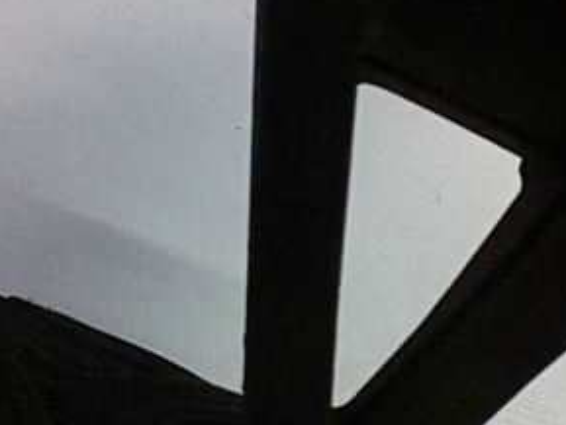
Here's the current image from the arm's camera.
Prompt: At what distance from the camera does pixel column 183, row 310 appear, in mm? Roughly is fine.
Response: 222 mm.

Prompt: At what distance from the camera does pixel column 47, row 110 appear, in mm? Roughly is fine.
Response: 259 mm.

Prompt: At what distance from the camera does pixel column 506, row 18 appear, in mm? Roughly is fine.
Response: 62 mm.

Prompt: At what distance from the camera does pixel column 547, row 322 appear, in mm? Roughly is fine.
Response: 71 mm.

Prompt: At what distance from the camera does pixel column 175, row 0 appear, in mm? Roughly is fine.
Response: 320 mm.

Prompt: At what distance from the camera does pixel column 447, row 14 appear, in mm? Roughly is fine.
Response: 63 mm.

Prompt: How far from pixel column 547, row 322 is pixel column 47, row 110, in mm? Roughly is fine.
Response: 232 mm.

